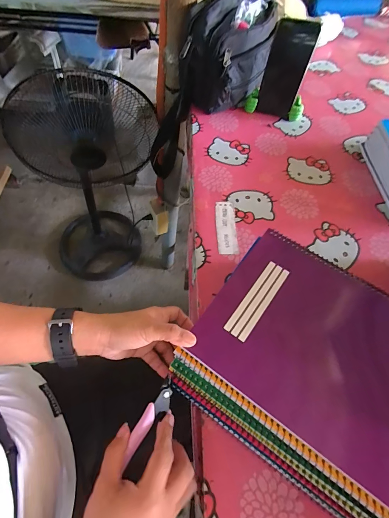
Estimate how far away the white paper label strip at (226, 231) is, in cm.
47.1
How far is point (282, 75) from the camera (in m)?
0.547
